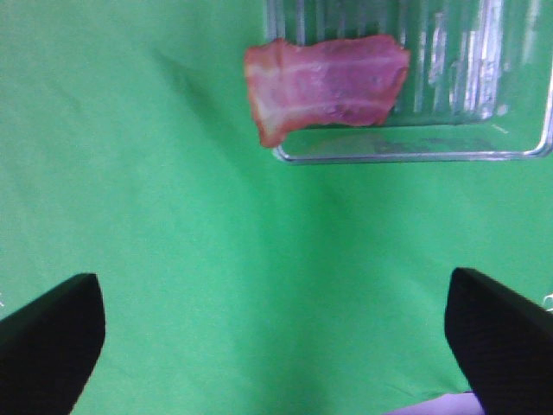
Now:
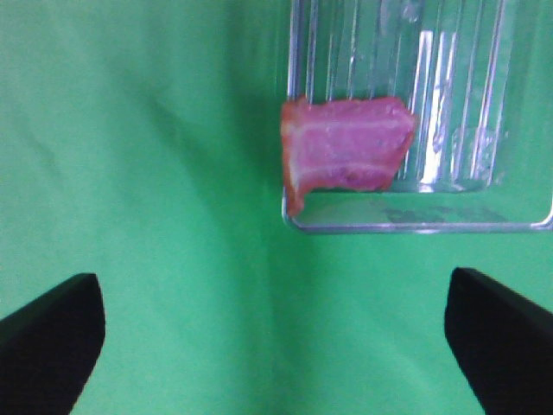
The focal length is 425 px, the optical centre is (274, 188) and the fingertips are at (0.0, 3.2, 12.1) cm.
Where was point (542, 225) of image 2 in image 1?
[533, 153]
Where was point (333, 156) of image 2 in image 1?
[328, 94]
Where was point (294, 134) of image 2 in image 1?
[261, 76]
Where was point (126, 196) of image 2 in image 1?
[144, 136]
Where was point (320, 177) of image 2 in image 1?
[314, 114]
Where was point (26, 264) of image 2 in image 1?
[66, 193]
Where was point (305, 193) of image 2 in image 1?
[295, 129]
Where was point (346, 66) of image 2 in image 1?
[335, 6]
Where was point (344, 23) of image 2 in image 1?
out of view
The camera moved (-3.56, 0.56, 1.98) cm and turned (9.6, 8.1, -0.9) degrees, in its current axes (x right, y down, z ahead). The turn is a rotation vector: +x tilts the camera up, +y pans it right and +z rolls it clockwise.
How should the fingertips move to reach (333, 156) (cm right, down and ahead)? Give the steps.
Match in image 1: (328, 94)
Lens distortion: small
Corrected for the turn = (328, 94) rotated by (-9.6, -8.1, 0.9) degrees = (268, 168)
Disparity in x = 268 - 333 = -65 px
Pixels from centre = 268 - 274 = -6 px
Depth = (focal length * move right - pixels from centre * move ahead) / disparity = (425 * (-3.56) - (-6) * 1.98) / (-65) = (-1513 - (-11.88)) / (-65) = -1501.12 / (-65) = 23.1 cm
Right of the camera = (x - centre x) * depth / focal length = (333 - 274) * 23.1 / 425 = 3.2 cm
Down from the camera = (y - centre y) * depth / focal length = (156 - 188) * 23.1 / 425 = -1.7 cm
From the fingertips = (right, down, depth) - fingertips = (3.2, -1.7, 23.1) - (0.0, 3.2, 12.1) = (3.2, -4.9, 11.0) cm
Between the fingers? no
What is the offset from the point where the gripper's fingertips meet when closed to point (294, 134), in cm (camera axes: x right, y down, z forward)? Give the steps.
Match in image 1: (261, 76)
Lens distortion: small
Corrected for the turn = (261, 76) rotated by (-9.6, -8.1, 0.9) degrees = (203, 148)
Disparity in x = 203 - 294 = -91 px
Pixels from centre = 203 - 274 = -71 px
Depth = (focal length * move right - pixels from centre * move ahead) / disparity = (425 * (-3.56) - (-71) * 1.98) / (-91) = (-1513 - (-140.58)) / (-91) = -1372.42 / (-91) = 15.1 cm
Right of the camera = (x - centre x) * depth / focal length = (294 - 274) * 15.1 / 425 = 0.7 cm
Down from the camera = (y - centre y) * depth / focal length = (134 - 188) * 15.1 / 425 = -1.9 cm
From the fingertips = (right, down, depth) - fingertips = (0.7, -1.9, 15.1) - (0.0, 3.2, 12.1) = (0.7, -5.1, 3.0) cm
Between the fingers? no
